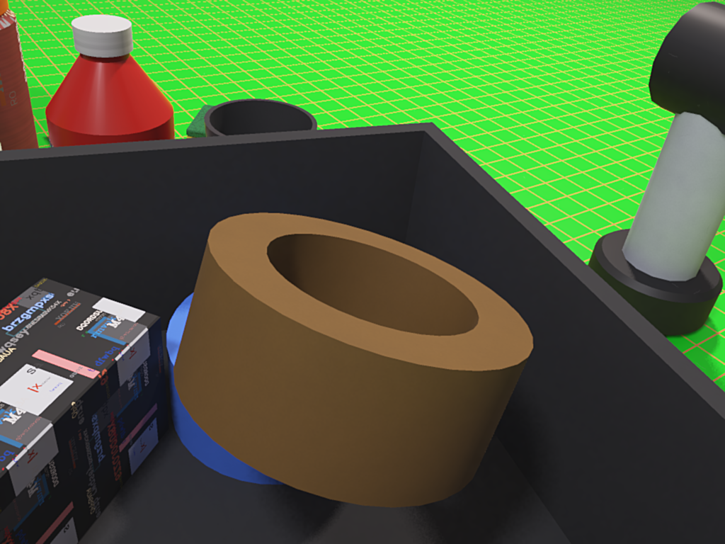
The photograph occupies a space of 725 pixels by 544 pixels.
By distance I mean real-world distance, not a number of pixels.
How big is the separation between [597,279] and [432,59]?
2.117 ft

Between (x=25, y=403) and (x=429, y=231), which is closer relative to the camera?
(x=25, y=403)

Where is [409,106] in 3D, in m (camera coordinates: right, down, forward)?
(0.050, -0.176, 0.743)

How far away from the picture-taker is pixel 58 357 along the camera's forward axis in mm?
281

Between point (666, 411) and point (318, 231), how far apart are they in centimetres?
14.6

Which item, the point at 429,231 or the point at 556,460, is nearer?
the point at 556,460

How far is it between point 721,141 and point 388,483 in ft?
1.026

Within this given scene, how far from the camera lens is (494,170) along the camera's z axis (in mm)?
641

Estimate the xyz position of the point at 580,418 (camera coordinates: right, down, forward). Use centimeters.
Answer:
(9.5, 6.4, 30.5)

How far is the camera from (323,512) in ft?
1.059

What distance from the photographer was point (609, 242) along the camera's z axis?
0.488m

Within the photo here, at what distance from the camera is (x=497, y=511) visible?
0.334m

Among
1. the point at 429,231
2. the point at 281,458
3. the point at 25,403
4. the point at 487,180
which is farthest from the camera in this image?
the point at 429,231

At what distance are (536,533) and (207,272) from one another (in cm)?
21.0

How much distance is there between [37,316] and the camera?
0.299m

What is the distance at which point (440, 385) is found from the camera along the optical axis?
0.192 metres

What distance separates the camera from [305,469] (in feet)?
0.648

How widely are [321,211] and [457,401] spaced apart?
22.5 cm

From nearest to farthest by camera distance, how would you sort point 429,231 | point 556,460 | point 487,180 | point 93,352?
point 93,352, point 556,460, point 487,180, point 429,231

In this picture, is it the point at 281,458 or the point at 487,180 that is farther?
the point at 487,180

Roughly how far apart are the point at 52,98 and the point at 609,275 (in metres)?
0.358

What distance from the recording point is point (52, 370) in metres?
0.275

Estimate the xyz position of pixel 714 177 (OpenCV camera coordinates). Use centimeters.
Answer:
(20.8, -5.6, 41.3)
